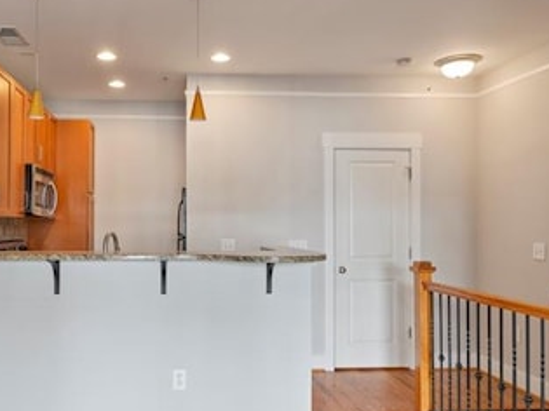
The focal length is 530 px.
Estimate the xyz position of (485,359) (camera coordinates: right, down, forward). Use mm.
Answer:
(1804, 1368, 5006)

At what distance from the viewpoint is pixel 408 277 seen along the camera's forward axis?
5016 millimetres

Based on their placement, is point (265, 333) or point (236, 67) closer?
point (265, 333)

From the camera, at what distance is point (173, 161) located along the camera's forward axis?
5582 millimetres

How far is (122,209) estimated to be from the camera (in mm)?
5505

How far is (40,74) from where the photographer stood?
4.31 metres

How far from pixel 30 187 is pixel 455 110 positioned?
3799mm

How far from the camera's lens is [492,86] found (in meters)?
4.97

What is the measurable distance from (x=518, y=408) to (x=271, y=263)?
2.52 m

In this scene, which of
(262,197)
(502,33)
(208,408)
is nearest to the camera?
(208,408)

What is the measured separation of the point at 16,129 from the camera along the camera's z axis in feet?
11.9

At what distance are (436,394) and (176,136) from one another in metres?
3.42

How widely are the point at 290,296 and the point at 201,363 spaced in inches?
23.8

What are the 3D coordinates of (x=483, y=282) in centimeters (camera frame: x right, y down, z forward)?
(180, 70, 507)

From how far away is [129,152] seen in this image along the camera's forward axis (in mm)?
5497

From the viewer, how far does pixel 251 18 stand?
3.39 meters

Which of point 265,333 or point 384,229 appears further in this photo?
point 384,229

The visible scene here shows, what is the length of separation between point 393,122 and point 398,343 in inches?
78.2

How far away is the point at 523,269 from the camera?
4595 millimetres

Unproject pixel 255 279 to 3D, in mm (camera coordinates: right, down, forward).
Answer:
(-121, 407, 2890)

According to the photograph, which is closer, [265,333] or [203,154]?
[265,333]

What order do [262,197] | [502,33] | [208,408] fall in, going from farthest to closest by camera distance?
[262,197] → [502,33] → [208,408]

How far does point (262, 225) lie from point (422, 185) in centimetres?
150
